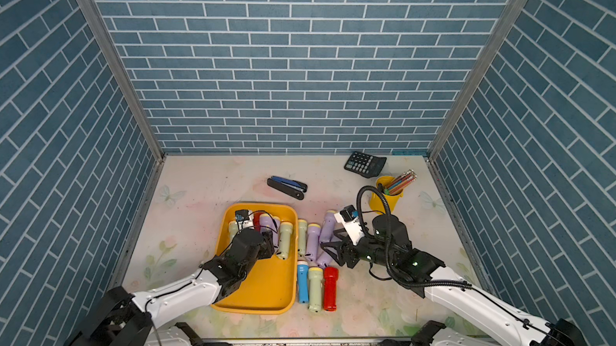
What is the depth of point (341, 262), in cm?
72.1
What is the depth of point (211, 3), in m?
0.831
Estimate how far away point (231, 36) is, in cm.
89.8
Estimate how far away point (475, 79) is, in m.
0.991
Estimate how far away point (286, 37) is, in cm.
90.3
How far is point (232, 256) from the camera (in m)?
0.662
